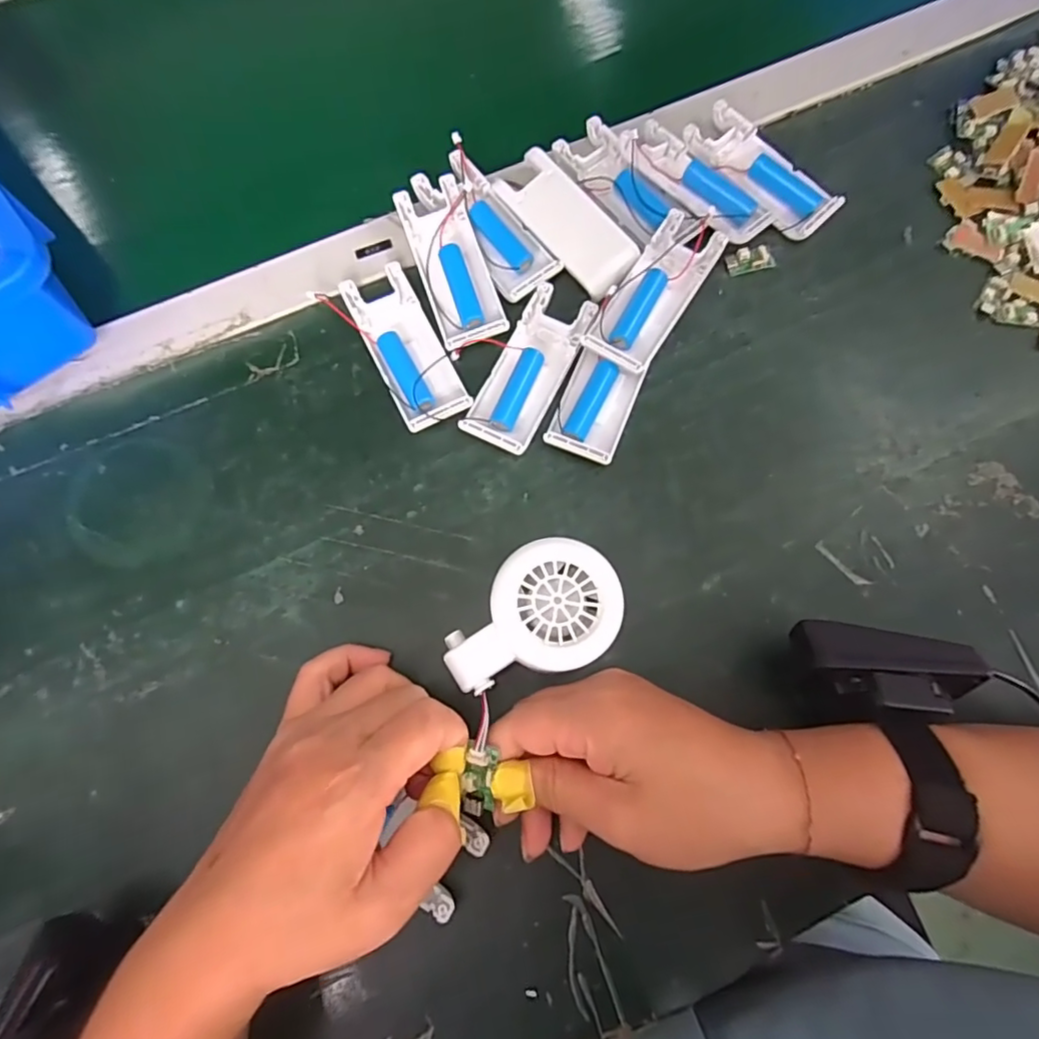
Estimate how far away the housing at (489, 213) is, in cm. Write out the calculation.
Edge pixels: (451, 133), (561, 271)
Physical span ≈ 10.9 cm
Span in pixels = √((561 − 451)² + (271 − 133)²) = 176 px
Focal length ≈ 570 px
Distance from the camera = focal length × physical span ÷ span in pixels = 570 × 10.9 ÷ 176 = 35.3 cm
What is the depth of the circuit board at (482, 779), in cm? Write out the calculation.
Edge pixels: (486, 746), (477, 815)
Physical span ≈ 3.1 cm
Span in pixels = √((486 − 477)² + (815 − 746)²) = 70 px
Distance from the camera = focal length × physical span ÷ span in pixels = 570 × 3.1 ÷ 70 = 25.2 cm
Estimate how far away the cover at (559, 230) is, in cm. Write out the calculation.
Edge pixels: (524, 155), (629, 269)
Physical span ≈ 9.4 cm
Span in pixels = √((629 − 524)² + (269 − 155)²) = 155 px
Distance from the camera = focal length × physical span ÷ span in pixels = 570 × 9.4 ÷ 155 = 34.6 cm
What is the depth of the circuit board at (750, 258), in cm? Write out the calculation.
Edge pixels: (725, 265), (772, 255)
Physical span ≈ 3.0 cm
Span in pixels = √((772 − 725)² + (265 − 255)²) = 48 px
Distance from the camera = focal length × physical span ÷ span in pixels = 570 × 3.0 ÷ 48 = 35.6 cm
